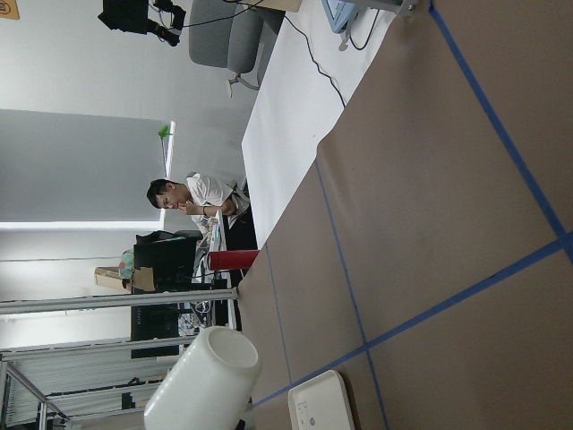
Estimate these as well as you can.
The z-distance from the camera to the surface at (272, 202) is 141.8 cm.
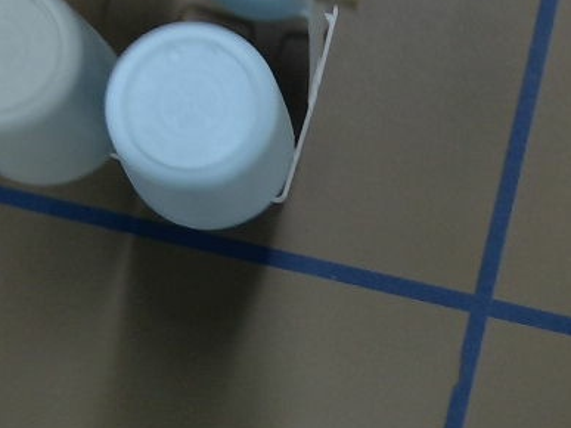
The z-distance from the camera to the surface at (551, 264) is 37.4 cm.
